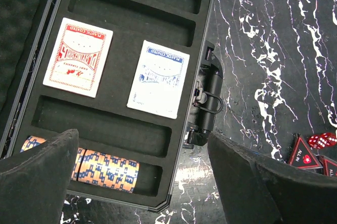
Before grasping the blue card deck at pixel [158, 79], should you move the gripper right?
Yep.
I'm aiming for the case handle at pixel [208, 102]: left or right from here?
right
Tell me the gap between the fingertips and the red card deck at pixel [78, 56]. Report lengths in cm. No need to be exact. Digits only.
17
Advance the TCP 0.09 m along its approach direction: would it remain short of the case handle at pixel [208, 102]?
Yep.
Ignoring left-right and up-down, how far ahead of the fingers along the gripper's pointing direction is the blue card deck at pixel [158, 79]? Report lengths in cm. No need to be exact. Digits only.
13
